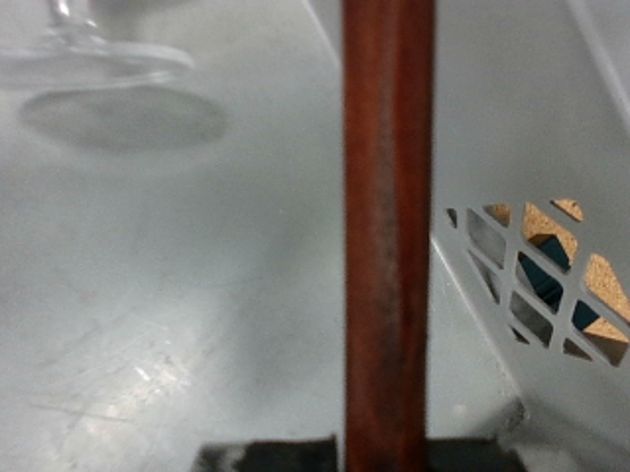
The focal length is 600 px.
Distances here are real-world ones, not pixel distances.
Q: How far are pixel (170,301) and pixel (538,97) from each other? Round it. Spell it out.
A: Fourteen centimetres.
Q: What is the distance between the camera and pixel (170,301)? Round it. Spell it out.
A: Twenty-two centimetres.
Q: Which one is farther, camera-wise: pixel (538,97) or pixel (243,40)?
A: Pixel (243,40).
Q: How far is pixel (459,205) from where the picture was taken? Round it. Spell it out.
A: Twenty-one centimetres.
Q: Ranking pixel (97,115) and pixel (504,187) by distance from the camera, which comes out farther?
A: Pixel (97,115).
